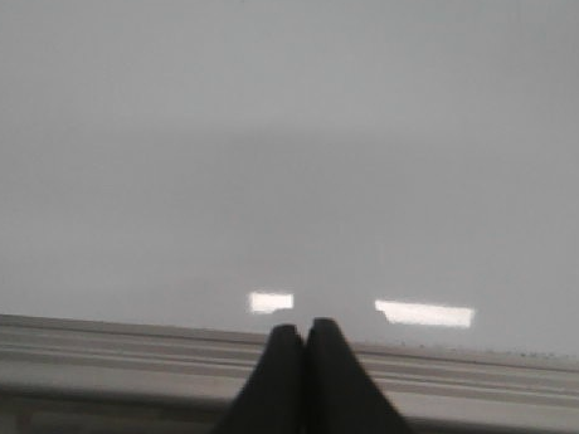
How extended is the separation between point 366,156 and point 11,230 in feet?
0.457

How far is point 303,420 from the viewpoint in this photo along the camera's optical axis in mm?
98

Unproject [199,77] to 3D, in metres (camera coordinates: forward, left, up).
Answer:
(0.222, 0.032, 0.050)

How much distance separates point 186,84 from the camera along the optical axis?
0.224 m

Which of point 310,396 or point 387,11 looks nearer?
point 310,396

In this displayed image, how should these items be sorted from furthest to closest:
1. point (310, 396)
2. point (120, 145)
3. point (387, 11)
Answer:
point (120, 145) > point (387, 11) > point (310, 396)

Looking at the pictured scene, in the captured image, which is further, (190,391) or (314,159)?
(190,391)

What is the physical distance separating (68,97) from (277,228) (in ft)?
0.297

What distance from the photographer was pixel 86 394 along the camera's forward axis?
0.820ft

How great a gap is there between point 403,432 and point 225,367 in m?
0.176

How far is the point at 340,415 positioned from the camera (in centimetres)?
8.2

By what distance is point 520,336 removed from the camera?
0.767 feet

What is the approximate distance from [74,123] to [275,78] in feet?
0.250

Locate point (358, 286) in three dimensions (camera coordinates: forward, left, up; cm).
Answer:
(23.8, -2.7, -2.7)

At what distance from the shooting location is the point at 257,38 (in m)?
0.217

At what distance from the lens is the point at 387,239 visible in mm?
231

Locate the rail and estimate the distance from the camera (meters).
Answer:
[531,371], 0.230 meters

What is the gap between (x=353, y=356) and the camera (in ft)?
0.325
